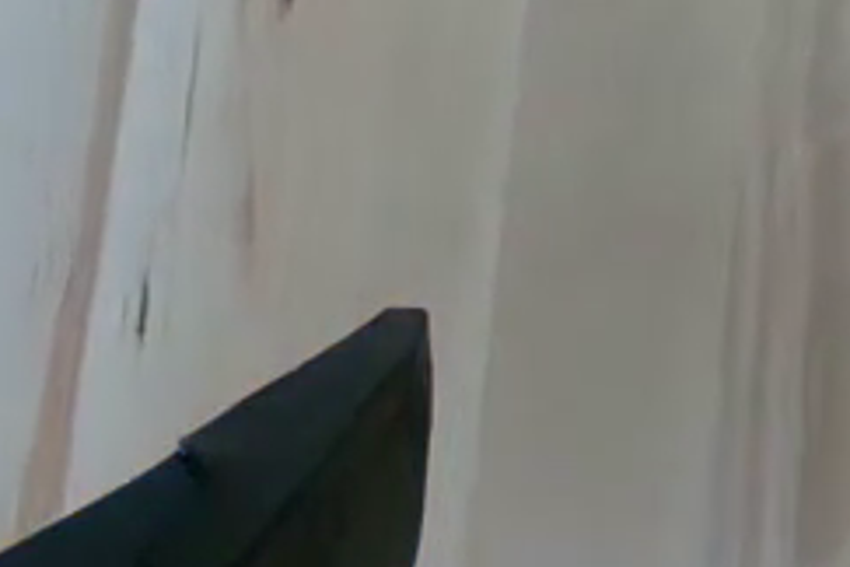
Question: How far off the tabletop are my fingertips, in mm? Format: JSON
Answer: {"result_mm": 117}

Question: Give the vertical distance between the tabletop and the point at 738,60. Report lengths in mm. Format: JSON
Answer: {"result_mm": 0}

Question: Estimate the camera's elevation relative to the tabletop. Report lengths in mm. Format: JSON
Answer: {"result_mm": 229}

